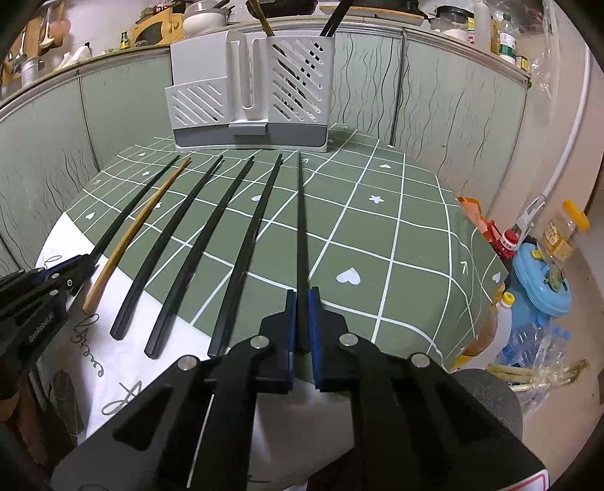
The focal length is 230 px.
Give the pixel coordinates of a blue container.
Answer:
(540, 277)

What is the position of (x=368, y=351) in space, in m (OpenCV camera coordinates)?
(0.024, 0.038, 0.073)

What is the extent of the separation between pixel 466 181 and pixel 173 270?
0.821m

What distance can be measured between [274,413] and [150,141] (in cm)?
49.3

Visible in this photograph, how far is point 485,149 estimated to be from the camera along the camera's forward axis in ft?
1.685

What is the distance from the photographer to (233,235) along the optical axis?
170 mm

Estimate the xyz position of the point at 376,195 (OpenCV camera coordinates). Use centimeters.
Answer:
(7.6, -4.5, 21.7)

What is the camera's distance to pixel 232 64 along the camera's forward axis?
22.5 cm

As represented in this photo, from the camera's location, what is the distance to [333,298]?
13.2 centimetres

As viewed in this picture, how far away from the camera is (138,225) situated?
0.174 m

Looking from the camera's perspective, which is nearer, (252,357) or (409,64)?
(252,357)

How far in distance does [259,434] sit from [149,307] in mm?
98

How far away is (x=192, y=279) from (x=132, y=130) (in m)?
0.880

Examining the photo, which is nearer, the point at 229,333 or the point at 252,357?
the point at 252,357

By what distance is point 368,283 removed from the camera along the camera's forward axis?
14.0 cm

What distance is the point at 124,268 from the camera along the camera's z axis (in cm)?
14.0

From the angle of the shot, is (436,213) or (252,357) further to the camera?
(436,213)

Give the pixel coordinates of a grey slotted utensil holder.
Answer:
[249, 98]

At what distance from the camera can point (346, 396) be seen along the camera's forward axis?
9.0 centimetres
